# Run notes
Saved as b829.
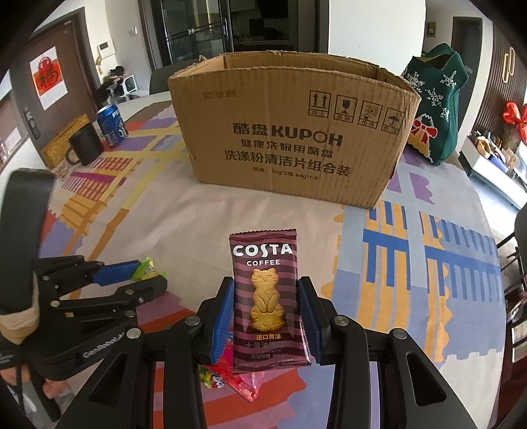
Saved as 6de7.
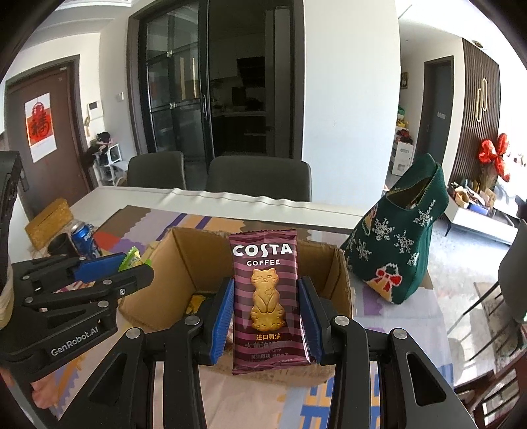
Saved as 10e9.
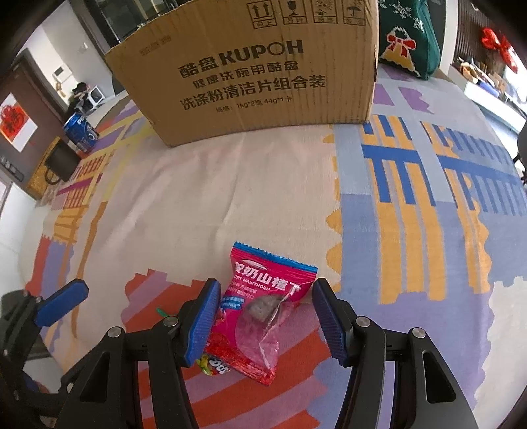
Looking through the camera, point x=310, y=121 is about 18 cm away.
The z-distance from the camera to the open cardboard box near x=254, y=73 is 13 cm.
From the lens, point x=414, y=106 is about 17 cm away.
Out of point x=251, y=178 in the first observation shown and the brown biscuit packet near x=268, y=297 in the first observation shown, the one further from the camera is point x=251, y=178 in the first observation shown.
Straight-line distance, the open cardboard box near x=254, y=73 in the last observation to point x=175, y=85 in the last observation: 7 cm.
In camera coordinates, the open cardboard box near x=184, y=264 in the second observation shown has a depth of 30 cm.
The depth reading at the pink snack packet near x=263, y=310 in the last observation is 10 cm.
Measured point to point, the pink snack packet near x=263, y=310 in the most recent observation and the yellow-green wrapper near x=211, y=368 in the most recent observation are 5 cm apart.
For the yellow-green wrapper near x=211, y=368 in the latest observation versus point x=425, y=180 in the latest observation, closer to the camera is the yellow-green wrapper near x=211, y=368 in the latest observation.
